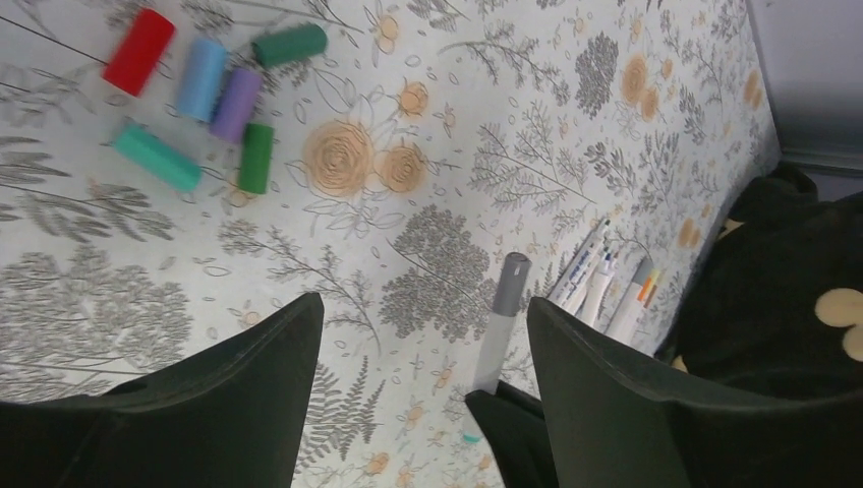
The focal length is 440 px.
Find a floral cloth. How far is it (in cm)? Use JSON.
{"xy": [490, 122], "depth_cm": 28.5}
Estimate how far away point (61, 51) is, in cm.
15.0
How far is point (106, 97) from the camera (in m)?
0.160
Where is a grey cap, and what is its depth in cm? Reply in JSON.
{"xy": [516, 263], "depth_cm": 20.1}
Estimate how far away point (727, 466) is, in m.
0.055
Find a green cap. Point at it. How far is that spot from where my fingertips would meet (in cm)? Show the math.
Where the fingertips would meet: pixel (427, 304), depth ~ 14.9 cm
Green cap: pixel (292, 45), depth ~ 18.8 cm
Ahead = object depth - fingertip depth = 18.8 - 14.9 = 3.9 cm
Right of the fingertips ~ -5.9 cm
Down from the fingertips ~ -10.7 cm
Total distance = sqrt(ahead**2 + right**2 + down**2) = sqrt(3.9**2 + (-5.9)**2 + (-10.7)**2) = 12.8 cm
